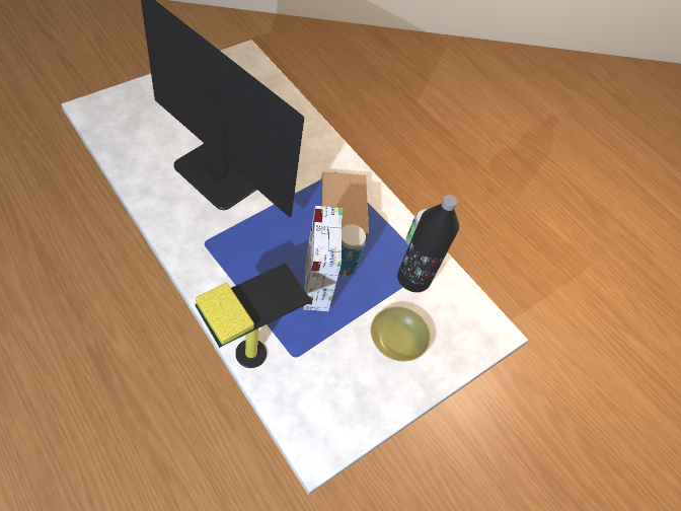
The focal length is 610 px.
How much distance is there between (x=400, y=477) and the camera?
7.071ft

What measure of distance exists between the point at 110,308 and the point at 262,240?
42.58 inches

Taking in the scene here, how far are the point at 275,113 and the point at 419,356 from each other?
0.631 meters

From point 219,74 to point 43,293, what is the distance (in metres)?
1.434

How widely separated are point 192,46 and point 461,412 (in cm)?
163.5

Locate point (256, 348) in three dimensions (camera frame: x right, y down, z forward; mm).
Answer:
(-186, 206, 1342)

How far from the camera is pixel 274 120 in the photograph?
4.322ft

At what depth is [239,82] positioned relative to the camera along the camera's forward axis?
1.328 meters

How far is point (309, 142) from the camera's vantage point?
1775mm

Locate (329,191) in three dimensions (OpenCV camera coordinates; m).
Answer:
(-0.029, -0.173, 1.637)

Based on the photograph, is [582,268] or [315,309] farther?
[582,268]

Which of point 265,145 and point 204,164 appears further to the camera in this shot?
point 204,164

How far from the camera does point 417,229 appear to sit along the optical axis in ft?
4.571

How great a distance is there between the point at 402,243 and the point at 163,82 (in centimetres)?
76.0

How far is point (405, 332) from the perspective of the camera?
1.467 m

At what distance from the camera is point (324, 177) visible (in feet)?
5.448

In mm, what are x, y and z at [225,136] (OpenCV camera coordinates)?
(-288, -298, 1510)

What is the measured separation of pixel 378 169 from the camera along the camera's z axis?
2955 millimetres

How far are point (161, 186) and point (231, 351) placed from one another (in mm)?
522

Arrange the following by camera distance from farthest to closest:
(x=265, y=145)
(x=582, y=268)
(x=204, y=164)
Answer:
(x=582, y=268)
(x=204, y=164)
(x=265, y=145)

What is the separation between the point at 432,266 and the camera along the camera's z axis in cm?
144.0

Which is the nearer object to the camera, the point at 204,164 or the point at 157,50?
the point at 157,50

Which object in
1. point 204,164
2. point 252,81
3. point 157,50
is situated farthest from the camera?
point 204,164
